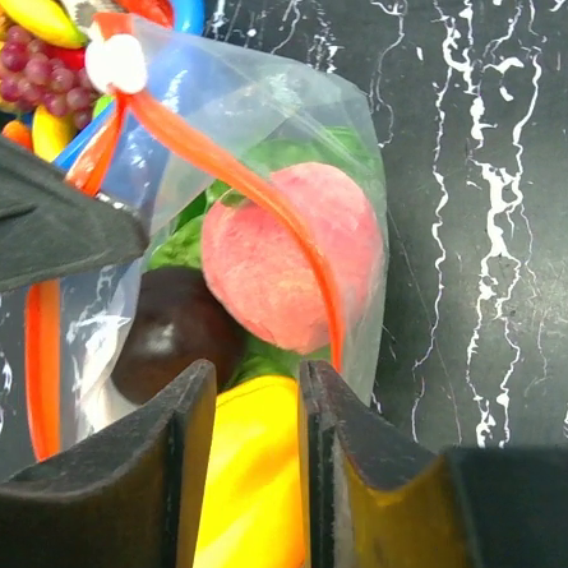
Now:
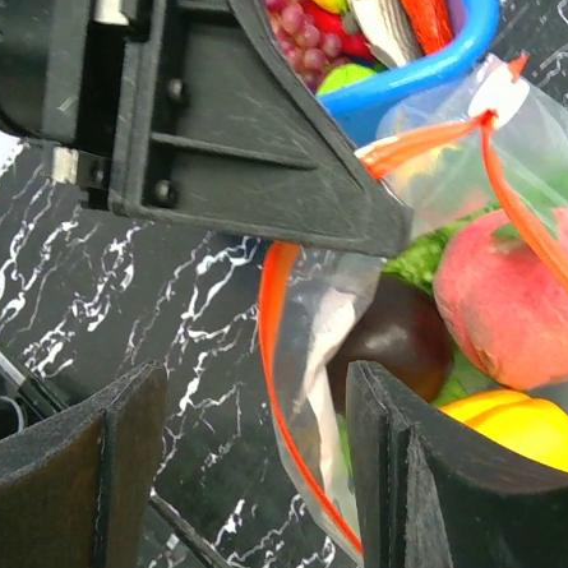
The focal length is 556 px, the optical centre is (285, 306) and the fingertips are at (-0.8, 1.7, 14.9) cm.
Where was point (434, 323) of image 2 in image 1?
[212, 305]
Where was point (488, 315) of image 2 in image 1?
[231, 281]
